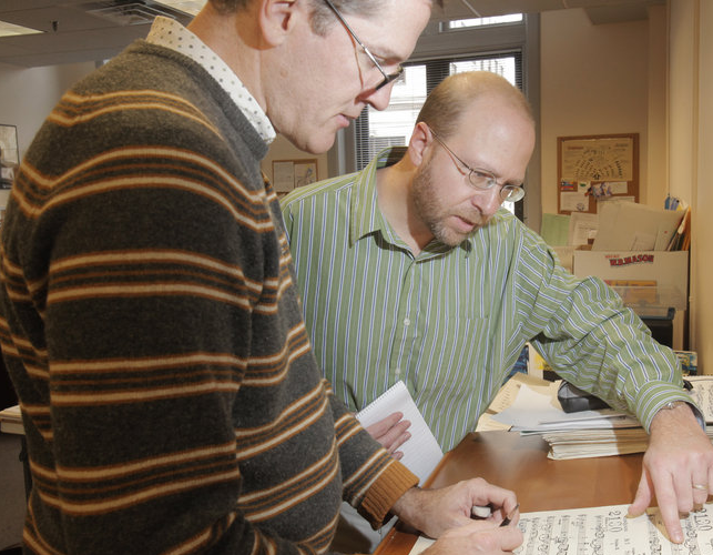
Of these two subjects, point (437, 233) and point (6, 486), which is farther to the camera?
point (6, 486)

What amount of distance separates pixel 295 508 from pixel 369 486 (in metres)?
0.34

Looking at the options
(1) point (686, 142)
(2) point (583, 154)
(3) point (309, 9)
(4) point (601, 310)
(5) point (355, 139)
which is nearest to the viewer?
(3) point (309, 9)

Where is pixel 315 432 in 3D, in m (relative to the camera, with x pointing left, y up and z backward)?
(0.04, -0.16, -0.75)

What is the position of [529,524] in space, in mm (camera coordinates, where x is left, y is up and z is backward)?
(-244, -349, -1016)

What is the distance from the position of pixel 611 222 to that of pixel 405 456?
6.84 ft

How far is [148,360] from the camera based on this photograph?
1.70ft

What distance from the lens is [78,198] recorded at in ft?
1.74

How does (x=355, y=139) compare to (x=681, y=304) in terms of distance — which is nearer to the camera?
(x=681, y=304)

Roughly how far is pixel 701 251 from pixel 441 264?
1.40m

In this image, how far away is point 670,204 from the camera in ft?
12.6

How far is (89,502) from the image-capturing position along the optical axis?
0.52 meters

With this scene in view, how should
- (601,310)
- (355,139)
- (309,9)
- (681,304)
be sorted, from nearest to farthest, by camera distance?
1. (309,9)
2. (601,310)
3. (681,304)
4. (355,139)

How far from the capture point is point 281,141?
24.3 feet

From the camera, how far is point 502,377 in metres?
1.66

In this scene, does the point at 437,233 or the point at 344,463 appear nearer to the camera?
the point at 344,463

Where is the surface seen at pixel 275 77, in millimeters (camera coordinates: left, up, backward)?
(83, 205, -743)

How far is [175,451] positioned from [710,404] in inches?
45.4

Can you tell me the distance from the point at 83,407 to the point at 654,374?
3.54 feet

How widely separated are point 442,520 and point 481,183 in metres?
0.77

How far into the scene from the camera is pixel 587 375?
1.48 metres

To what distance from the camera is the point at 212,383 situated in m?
0.54

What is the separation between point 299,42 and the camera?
0.74m
